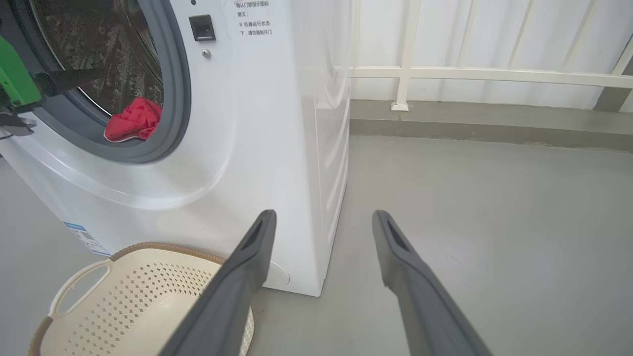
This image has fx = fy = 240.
Roughly how far is the surface at (435, 81) from the surface at (173, 247) in the actual scene (metres)? Round it.

approx. 1.03m

Roughly how far is the surface at (369, 76) from the surface at (295, 305) in the actual scene (metres)? Round it.

approx. 0.80m

Roughly how far is the surface at (547, 243) from the surface at (466, 89) in the actual scene (metres)? Round it.

approx. 0.67m

Could you estimate how much farther the surface at (466, 89) is from the camera than the surface at (295, 305) (metres)? Round it.

approx. 0.50m

